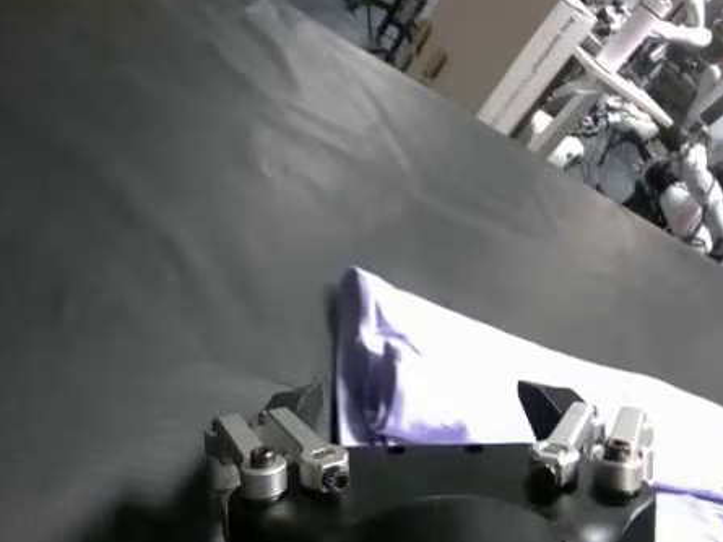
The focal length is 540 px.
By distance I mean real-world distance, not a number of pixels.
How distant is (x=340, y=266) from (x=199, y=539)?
0.506 ft

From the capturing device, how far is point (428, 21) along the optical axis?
1.773 metres

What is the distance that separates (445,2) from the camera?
5.505ft

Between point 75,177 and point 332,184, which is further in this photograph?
point 332,184

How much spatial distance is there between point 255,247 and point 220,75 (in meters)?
0.147

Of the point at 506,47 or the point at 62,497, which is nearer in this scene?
the point at 62,497

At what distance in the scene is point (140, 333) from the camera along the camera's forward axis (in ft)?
0.682

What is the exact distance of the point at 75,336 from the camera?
195 millimetres

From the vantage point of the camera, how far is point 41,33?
289 mm

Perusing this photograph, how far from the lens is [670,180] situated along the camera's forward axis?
199.3 centimetres

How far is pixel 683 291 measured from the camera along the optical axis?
0.566 meters

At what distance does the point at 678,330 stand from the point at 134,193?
48.2cm

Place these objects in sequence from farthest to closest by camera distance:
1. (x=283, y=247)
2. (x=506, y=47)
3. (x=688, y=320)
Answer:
1. (x=506, y=47)
2. (x=688, y=320)
3. (x=283, y=247)

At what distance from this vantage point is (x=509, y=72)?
1.224 metres

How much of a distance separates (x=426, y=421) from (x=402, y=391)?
0.019m

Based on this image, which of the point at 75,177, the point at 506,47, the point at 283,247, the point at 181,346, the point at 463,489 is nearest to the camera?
the point at 463,489

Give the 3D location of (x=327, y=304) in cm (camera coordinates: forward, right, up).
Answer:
(26.9, -1.6, -1.7)

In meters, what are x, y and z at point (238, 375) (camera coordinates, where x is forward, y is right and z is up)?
(0.217, -0.049, -0.042)

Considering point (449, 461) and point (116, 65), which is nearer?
point (449, 461)

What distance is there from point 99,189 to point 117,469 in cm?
12.7

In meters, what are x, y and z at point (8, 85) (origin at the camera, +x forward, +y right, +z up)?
(0.255, -0.161, 0.085)

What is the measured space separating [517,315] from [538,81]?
3.475 feet

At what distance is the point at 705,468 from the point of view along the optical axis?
317mm
